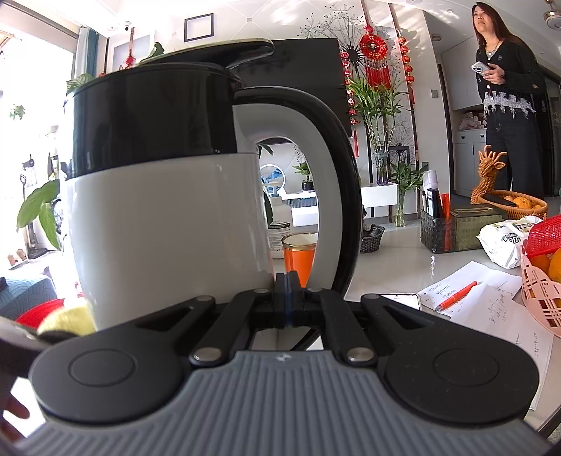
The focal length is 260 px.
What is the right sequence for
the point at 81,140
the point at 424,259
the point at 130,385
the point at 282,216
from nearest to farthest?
the point at 130,385 → the point at 81,140 → the point at 424,259 → the point at 282,216

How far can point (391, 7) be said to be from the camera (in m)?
1.96

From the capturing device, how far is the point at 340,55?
1.99 m

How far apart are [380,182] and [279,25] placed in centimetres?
179.1

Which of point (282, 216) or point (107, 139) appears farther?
point (282, 216)

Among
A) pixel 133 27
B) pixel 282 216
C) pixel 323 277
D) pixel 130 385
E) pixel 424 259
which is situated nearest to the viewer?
pixel 130 385

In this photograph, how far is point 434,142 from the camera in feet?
7.44

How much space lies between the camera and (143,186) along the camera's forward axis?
3.52 inches

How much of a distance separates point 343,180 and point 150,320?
0.314 ft

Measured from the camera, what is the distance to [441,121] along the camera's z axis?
2.22 metres

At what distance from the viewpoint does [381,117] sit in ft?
7.08

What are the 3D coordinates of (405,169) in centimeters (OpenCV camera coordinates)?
(112.0, -46.3, 224.8)

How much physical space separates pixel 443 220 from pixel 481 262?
0.14 metres

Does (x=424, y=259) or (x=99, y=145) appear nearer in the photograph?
(x=99, y=145)

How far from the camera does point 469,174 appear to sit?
9.659ft

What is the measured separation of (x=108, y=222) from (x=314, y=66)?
2390 mm

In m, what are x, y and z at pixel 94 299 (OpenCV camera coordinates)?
(-0.088, 0.037, 0.095)

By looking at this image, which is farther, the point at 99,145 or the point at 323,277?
the point at 323,277

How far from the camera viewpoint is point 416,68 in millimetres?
2110

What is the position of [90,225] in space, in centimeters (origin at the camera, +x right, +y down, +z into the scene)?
(-8.1, 0.3, 8.8)

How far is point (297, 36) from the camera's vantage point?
2062 mm

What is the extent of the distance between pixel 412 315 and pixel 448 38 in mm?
3987

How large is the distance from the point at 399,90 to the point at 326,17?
1.02 metres
